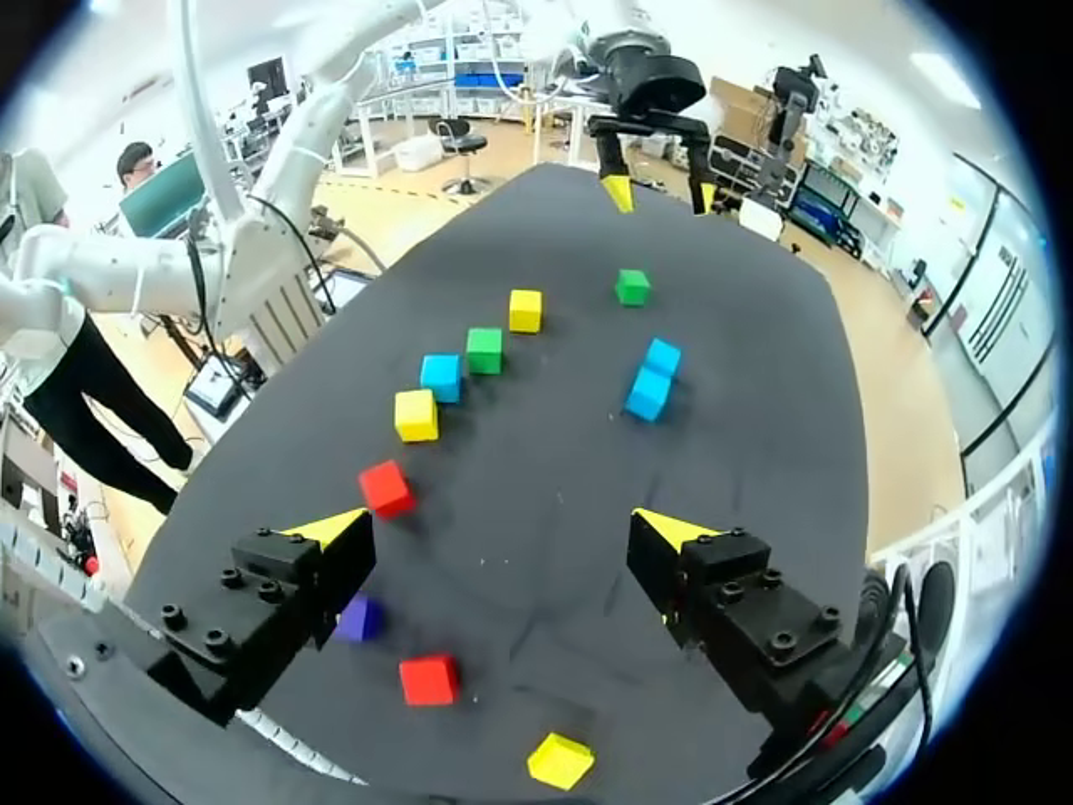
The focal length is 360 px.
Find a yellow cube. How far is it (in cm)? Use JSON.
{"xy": [414, 406], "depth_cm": 27.2}
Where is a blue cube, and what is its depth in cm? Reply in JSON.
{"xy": [441, 369], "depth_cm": 29.3}
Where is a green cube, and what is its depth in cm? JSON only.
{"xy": [487, 339], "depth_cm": 31.4}
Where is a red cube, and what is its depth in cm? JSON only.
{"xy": [386, 490], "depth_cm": 23.1}
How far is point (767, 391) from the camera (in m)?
0.324
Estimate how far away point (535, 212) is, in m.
0.517
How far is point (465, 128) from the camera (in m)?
1.783
